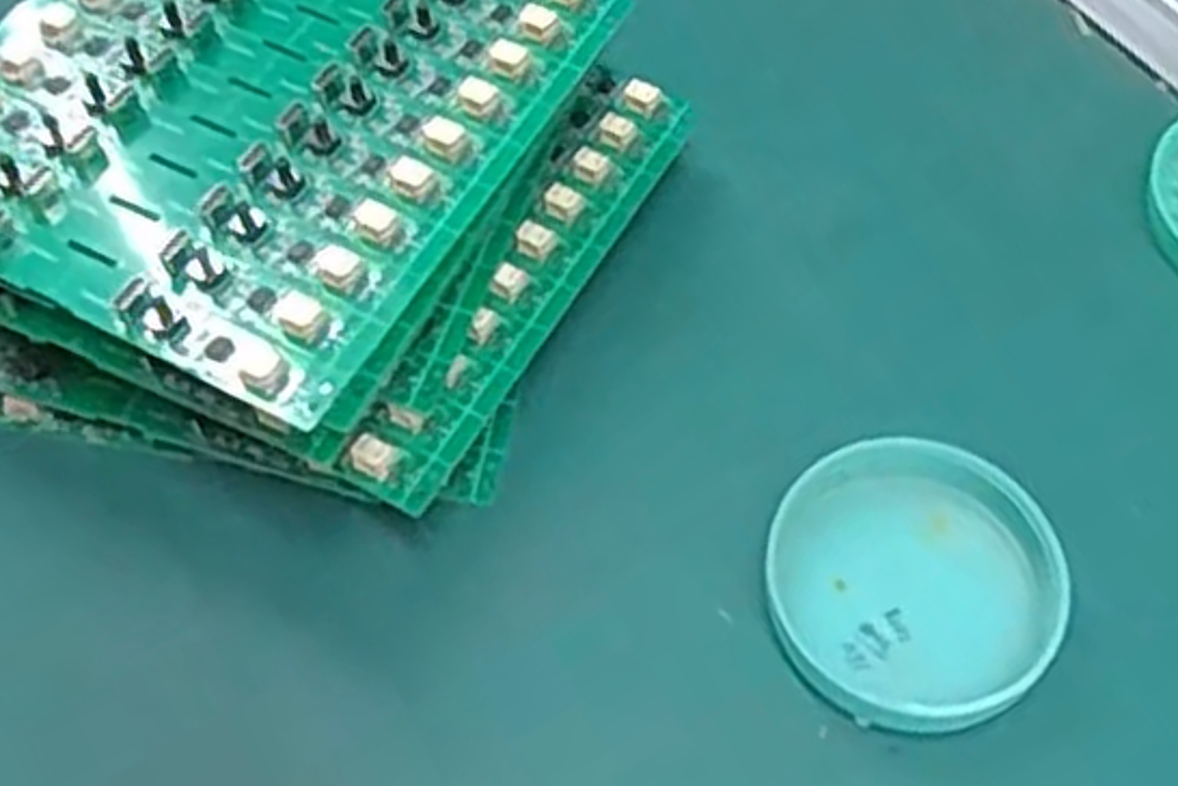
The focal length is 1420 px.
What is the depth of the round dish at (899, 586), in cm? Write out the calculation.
Opposite edges: (763, 586), (1071, 586)
Physical span ≈ 6.9 cm
Span in pixels = 1071 - 763 = 308 px
Depth = focal length * physical span / span in pixels = 1420 * 6.9 / 308 = 31.8 cm
